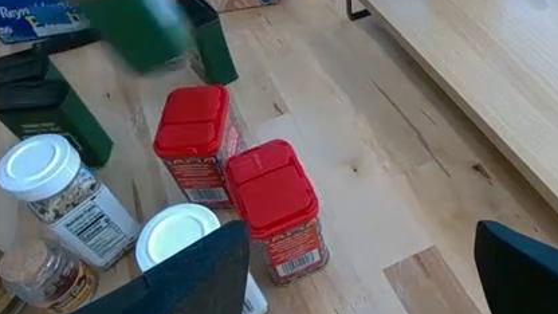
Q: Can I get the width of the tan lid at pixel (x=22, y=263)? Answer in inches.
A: About 1.1 inches
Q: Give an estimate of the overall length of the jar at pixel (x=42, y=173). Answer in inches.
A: About 4.2 inches
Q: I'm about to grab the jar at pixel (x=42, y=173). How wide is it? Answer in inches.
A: About 1.6 inches
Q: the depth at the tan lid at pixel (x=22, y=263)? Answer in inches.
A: About 10.9 inches
